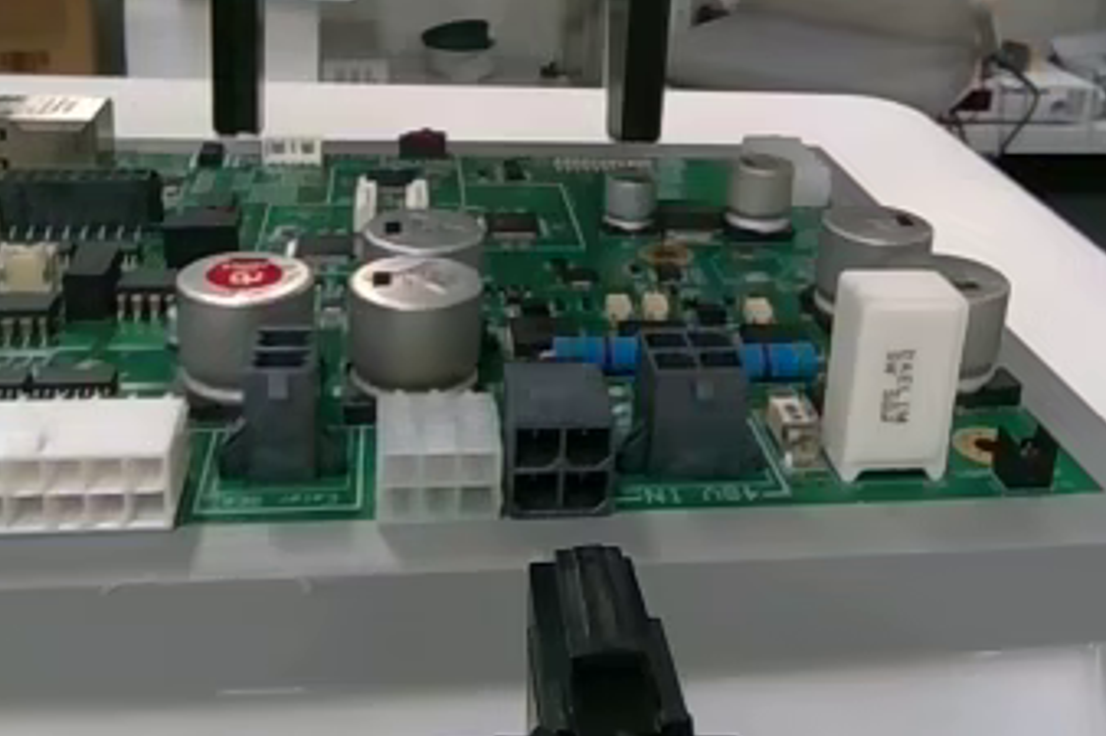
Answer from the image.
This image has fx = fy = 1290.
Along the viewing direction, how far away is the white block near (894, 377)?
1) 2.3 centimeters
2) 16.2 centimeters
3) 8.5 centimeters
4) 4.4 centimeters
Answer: 2)
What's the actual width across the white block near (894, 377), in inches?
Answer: 0.6 inches
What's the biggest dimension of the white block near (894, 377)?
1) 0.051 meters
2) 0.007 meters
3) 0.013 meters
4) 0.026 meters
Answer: 4)
